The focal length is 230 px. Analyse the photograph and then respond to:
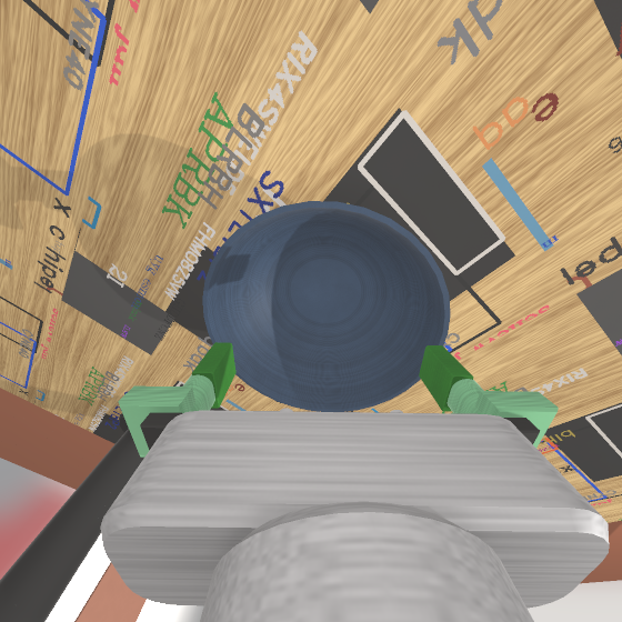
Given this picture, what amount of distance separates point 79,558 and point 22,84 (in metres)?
0.397

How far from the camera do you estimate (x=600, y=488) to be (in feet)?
1.000

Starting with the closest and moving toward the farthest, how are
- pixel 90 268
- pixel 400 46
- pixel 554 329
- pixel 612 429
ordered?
pixel 400 46 < pixel 554 329 < pixel 90 268 < pixel 612 429

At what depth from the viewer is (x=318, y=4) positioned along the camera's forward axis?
5.00 inches

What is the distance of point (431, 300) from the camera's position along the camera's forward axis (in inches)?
5.85

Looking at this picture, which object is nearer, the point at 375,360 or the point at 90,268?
the point at 375,360

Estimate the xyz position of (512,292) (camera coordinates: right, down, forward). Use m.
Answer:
(0.169, -0.015, 0.192)

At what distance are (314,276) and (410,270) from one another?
0.259 ft

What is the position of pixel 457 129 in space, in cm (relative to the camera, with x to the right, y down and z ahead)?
(9.3, -11.6, 14.6)

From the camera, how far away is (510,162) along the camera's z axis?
150 mm

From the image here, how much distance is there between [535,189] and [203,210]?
9.62 inches

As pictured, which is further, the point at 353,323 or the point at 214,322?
the point at 353,323

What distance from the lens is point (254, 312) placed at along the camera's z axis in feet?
0.665

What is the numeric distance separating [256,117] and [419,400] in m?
0.307

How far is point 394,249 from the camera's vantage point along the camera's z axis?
6.00 inches

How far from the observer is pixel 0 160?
0.620 ft

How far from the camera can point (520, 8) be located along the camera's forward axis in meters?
0.119

